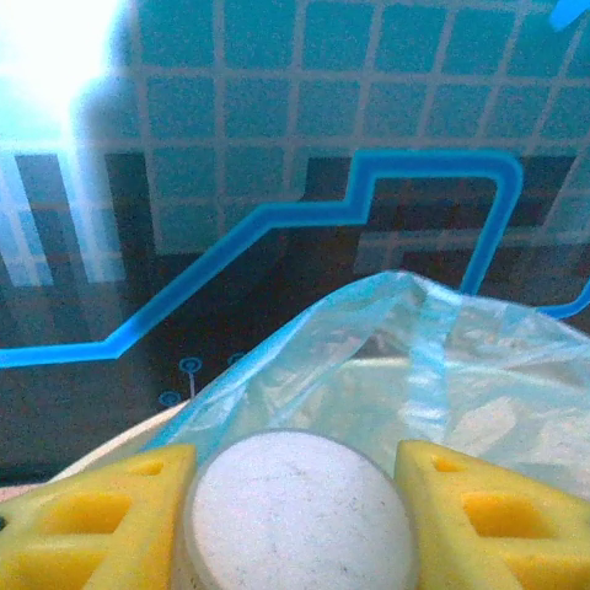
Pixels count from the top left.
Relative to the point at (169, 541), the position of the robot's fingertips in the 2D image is higher.
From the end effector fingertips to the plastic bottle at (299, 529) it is 2.3 cm.
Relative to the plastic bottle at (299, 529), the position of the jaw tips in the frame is higher.
